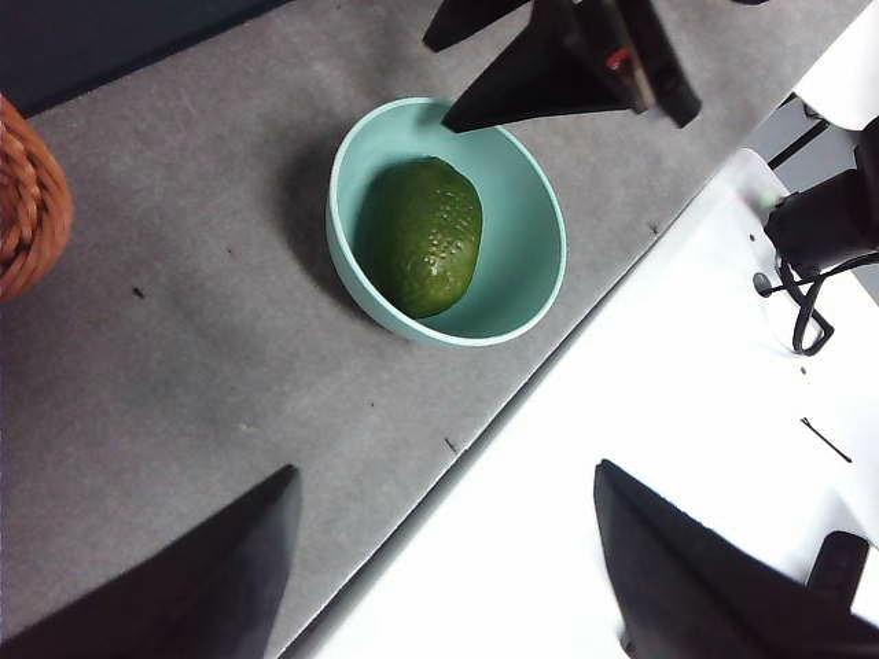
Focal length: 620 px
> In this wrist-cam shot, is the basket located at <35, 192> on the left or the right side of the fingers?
left
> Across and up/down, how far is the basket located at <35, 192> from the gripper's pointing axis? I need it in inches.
5.2 in to the left and 1.7 in up
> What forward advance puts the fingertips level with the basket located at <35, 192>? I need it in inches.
about 3.7 in
